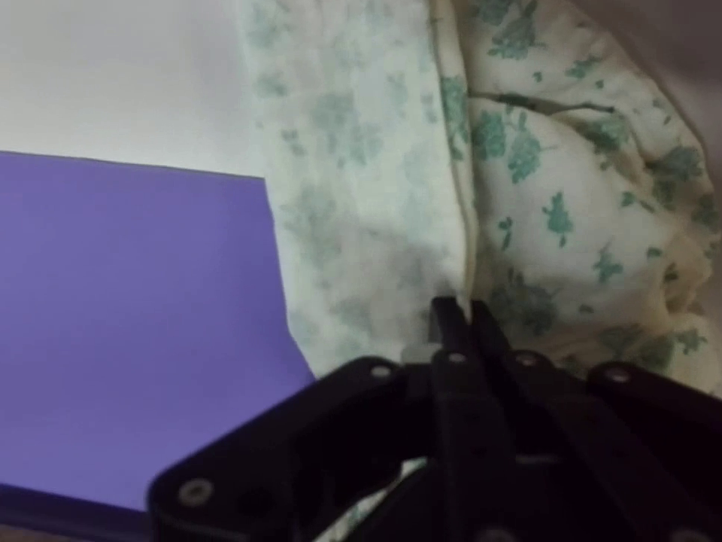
What is the distance between the surface at (637, 97) and the surface at (547, 228), measured point to point?

roughly 4.9 cm

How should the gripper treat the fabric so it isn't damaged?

Pinch it gently by an edge and move it slowly so it doesn't snag or tear.

What's the camera's distance to the cloth at (359, 187)?

roughly 17.5 cm

What's the difference between how far the surface at (637, 97) is and how far the surface at (463, 376) is from the camera?

roughly 4.8 cm

how far apart the surface at (427, 299) and the cloth at (359, 187)

roughly 4.1 cm

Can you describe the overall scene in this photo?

A dark gripper at the bottom of the view is closed on or very near a piece of pale fabric with a green floral print. The fabric is partly flat and partly bunched up on the right. A flat purple surface lies to the left, with a plain whitish surface above it.

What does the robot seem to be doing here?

Gripping or folding patterned fabric

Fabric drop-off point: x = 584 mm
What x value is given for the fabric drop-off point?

The drop-off point is given as x = 584 mm.

